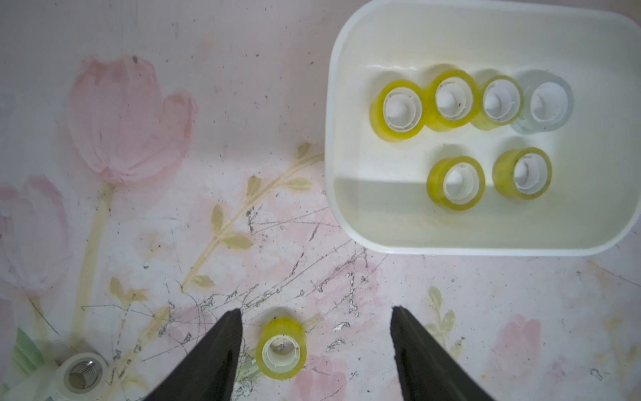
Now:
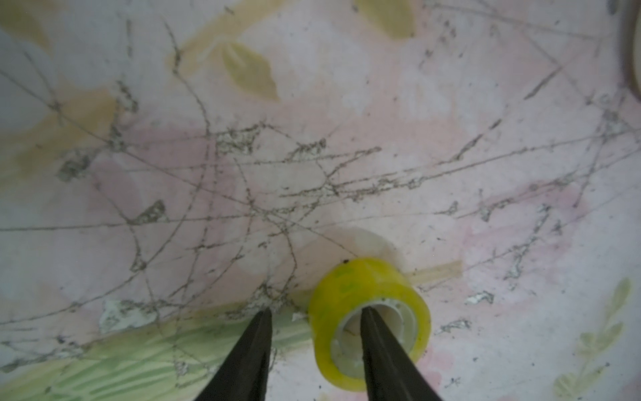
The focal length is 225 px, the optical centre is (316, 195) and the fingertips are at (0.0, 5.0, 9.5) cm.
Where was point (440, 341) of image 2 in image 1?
[331, 354]
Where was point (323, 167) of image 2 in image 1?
[239, 299]
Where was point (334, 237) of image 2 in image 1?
[255, 323]
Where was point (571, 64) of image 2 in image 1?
[323, 220]
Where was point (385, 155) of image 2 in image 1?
[261, 285]
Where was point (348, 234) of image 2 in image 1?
[260, 320]
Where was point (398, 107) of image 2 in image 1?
[258, 267]
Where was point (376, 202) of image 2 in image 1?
[266, 303]
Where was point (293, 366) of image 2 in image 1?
[263, 385]
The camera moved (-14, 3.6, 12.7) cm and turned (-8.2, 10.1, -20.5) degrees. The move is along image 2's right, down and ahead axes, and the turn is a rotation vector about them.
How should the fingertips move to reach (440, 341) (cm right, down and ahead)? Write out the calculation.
Same point in image 1: (331, 354)
Lens distortion: small
With the camera's turn undone = (331, 354) rotated by (8.2, -10.1, 20.5) degrees = (244, 302)
Disparity in x = 244 - 440 = -196 px
Pixels from centre = 244 - 316 = -72 px
Depth = (focal length * move right - pixels from centre * move ahead) / disparity = (225 * (-14) - (-72) * 12.7) / (-196) = (-3150 - (-914.4)) / (-196) = -2235.6 / (-196) = 11.4 cm
Right of the camera ≈ 6.3 cm
Down from the camera ≈ 6.9 cm
From the fingertips = (right, down, depth) - fingertips = (6.3, 6.9, 11.4) - (0.0, 5.0, 9.5) = (6.3, 1.9, 1.9) cm
Between the fingers? no
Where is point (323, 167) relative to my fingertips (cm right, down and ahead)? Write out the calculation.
Same point in image 1: (239, 299)
Lens distortion: small
With the camera's turn undone = (239, 299) rotated by (8.2, -10.1, 20.5) degrees = (169, 229)
Disparity in x = 169 - 323 = -154 px
Pixels from centre = 169 - 316 = -147 px
Depth = (focal length * move right - pixels from centre * move ahead) / disparity = (225 * (-14) - (-147) * 12.7) / (-154) = (-3150 - (-1866.9)) / (-154) = -1283.1 / (-154) = 8.3 cm
Right of the camera = (x - centre x) * depth / focal length = (323 - 316) * 8.3 / 225 = 0.3 cm
Down from the camera = (y - centre y) * depth / focal length = (167 - 195) * 8.3 / 225 = -1.0 cm
From the fingertips = (right, down, depth) - fingertips = (0.3, -1.0, 8.3) - (0.0, 5.0, 9.5) = (0.3, -6.0, -1.2) cm
Between the fingers? no
